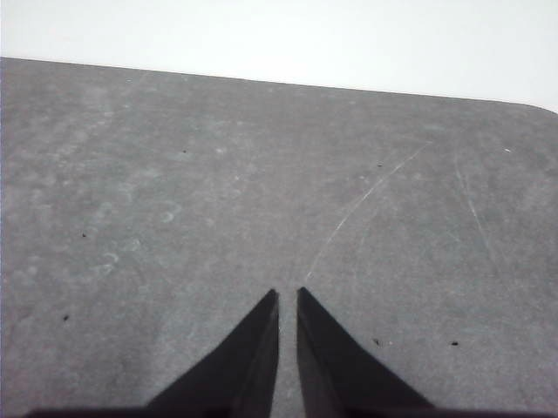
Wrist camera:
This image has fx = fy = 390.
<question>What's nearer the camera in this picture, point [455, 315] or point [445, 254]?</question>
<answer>point [455, 315]</answer>
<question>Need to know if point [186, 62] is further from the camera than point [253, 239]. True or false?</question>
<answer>true</answer>
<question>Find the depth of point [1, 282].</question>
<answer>26 cm</answer>
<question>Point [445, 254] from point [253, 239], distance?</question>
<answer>16 cm</answer>
